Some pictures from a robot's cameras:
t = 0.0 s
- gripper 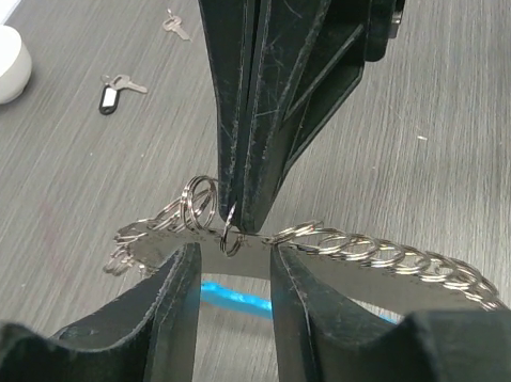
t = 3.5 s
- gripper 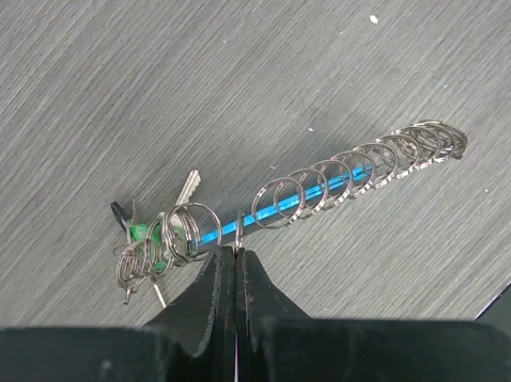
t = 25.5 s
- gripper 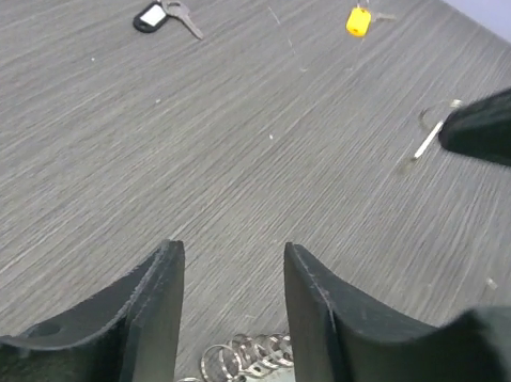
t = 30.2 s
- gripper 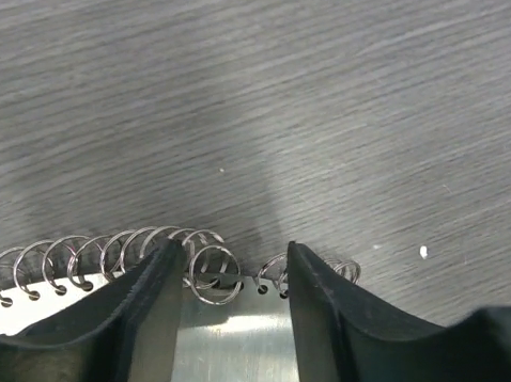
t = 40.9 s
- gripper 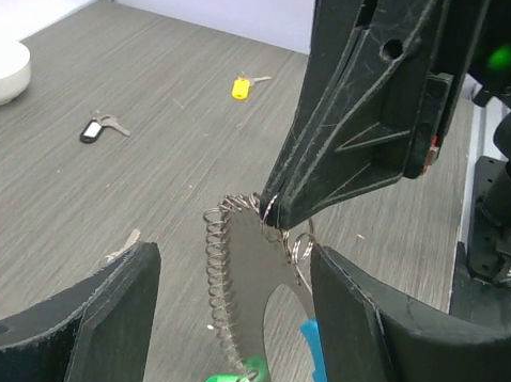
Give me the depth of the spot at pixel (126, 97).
58.4cm.
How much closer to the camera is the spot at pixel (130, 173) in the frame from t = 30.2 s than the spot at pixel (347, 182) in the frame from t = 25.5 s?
16.4cm.
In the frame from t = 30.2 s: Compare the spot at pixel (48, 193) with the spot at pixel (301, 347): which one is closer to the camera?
The spot at pixel (301, 347).
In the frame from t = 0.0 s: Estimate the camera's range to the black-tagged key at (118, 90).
50.0cm.
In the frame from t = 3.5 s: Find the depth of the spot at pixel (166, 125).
26.9cm.
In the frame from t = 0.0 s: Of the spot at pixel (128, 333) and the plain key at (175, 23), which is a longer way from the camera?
The plain key at (175, 23).
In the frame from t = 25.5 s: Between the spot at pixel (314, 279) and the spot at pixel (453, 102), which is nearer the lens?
The spot at pixel (314, 279).
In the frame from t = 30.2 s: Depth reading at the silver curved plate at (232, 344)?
17.0cm.
